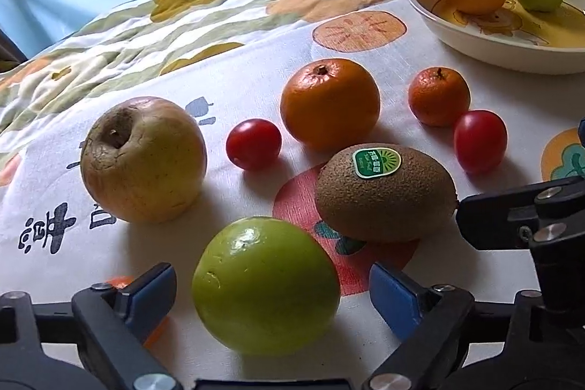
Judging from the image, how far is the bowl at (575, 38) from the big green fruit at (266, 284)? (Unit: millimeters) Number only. 319
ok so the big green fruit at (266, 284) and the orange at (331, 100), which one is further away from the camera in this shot orange
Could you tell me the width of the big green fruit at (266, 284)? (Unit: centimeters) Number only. 5
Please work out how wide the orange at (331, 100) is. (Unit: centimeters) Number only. 6
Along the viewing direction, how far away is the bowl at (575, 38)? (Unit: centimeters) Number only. 25
